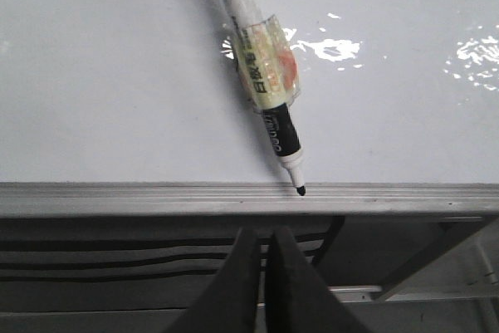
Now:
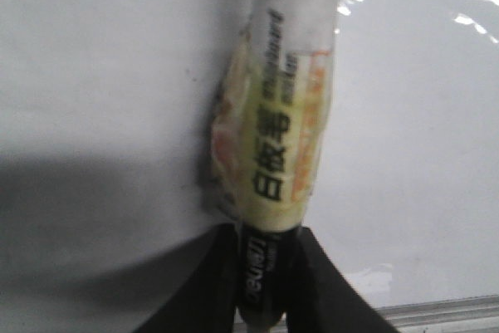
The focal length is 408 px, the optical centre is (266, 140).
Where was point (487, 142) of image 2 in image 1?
[406, 83]
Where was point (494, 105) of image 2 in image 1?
[408, 63]
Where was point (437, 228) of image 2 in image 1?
[381, 133]
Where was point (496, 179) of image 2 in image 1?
[412, 106]
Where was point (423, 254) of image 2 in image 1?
[373, 148]
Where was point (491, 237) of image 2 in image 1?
[412, 143]
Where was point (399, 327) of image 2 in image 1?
[360, 194]
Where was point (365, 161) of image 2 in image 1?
[343, 87]
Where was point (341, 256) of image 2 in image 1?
[329, 143]
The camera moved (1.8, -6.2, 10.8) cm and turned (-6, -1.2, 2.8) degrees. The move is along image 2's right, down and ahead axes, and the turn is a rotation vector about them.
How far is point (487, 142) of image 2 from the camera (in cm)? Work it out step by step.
Same point in image 1: (406, 83)
Lens distortion: small
Without the rotation = (406, 83) rotated by (6, 1.2, -2.8) degrees = (415, 31)
Disparity in y = 31 − 142 = -111 px
Pixels from centre = 31 − 140 = -109 px
Depth = (focal length × move down − pixels from centre × move ahead) / disparity = (408 × (-6.2) − (-109) × 10.8) / (-111) = (-2529.6 − (-1177.2)) / (-111) = -1352.4 / (-111) = 12.2 cm
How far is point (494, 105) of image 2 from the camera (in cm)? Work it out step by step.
Same point in image 1: (408, 63)
Lens distortion: small
Without the rotation = (408, 63) rotated by (6, 1.2, -2.8) degrees = (416, 10)
Disparity in y = 10 − 105 = -95 px
Pixels from centre = 10 − 140 = -130 px
Depth = (focal length × move down − pixels from centre × move ahead) / disparity = (408 × (-6.2) − (-130) × 10.8) / (-95) = (-2529.6 − (-1404)) / (-95) = -1125.6 / (-95) = 11.8 cm
